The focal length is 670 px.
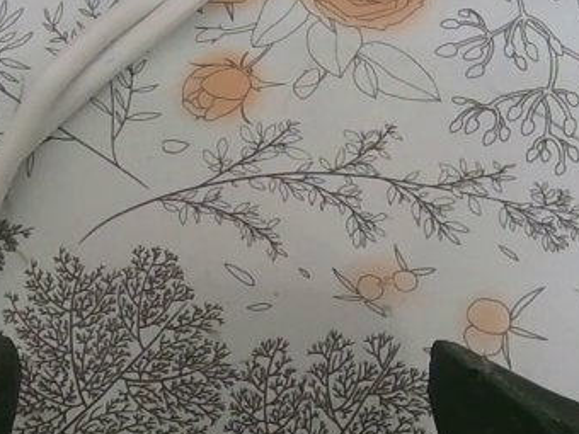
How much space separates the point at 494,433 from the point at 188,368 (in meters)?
0.077

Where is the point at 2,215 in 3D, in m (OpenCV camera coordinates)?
(-0.075, -0.001, 0.168)

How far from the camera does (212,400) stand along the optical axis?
16.0 centimetres

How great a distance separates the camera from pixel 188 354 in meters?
0.162

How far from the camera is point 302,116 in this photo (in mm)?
185

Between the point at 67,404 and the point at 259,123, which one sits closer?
the point at 67,404

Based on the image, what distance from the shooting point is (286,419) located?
16.0 cm

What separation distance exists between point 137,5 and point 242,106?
0.041 meters

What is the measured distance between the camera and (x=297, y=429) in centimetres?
16.0

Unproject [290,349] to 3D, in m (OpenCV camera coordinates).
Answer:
(0.000, 0.033, 0.166)

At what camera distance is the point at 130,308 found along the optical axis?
16.4 cm

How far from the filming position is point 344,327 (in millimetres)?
169

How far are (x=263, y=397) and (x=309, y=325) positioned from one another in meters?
0.021

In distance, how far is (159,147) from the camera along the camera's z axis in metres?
0.179

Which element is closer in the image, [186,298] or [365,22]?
[186,298]

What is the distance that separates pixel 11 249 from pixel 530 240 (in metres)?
0.135

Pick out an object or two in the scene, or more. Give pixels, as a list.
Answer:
- cable (68, 63)
